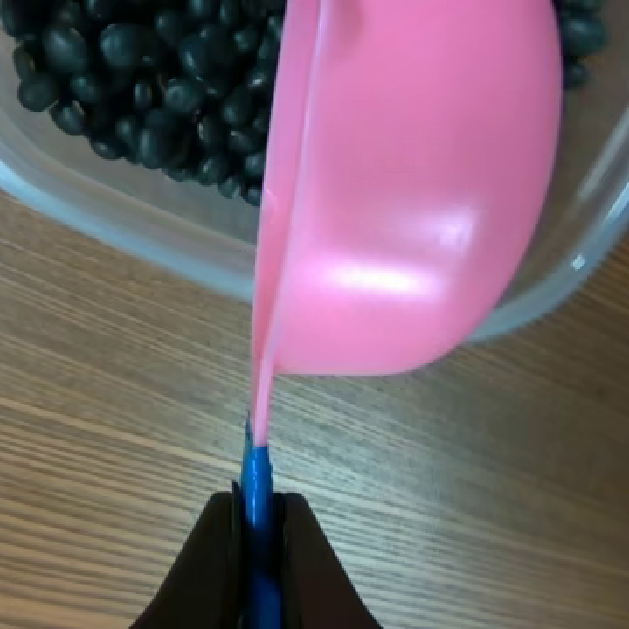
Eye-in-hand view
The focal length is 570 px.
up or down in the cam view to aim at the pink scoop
up
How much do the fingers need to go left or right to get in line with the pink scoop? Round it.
2 centimeters to the right
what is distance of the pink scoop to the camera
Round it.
8 centimeters
